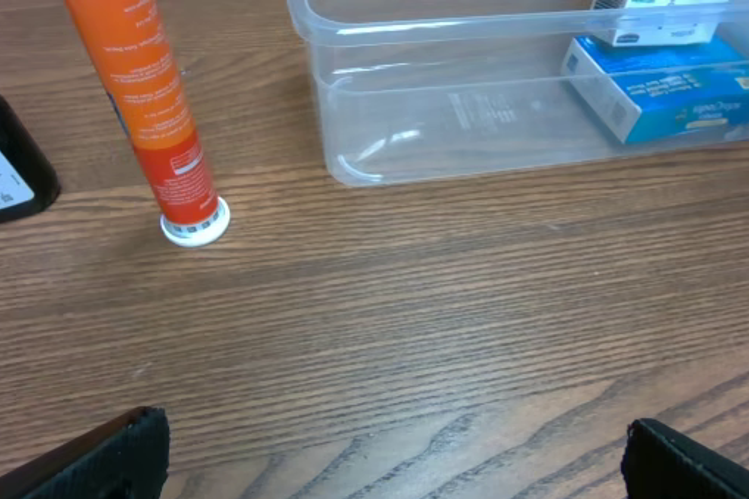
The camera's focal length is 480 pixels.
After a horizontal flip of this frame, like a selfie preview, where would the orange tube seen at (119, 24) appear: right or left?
right
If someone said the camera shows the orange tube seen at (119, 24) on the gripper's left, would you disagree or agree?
agree
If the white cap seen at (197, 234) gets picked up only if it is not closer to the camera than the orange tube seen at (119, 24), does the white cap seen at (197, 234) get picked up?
yes
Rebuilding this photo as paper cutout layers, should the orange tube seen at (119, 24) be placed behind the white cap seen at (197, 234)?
no
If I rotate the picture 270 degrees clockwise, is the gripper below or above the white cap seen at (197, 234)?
above
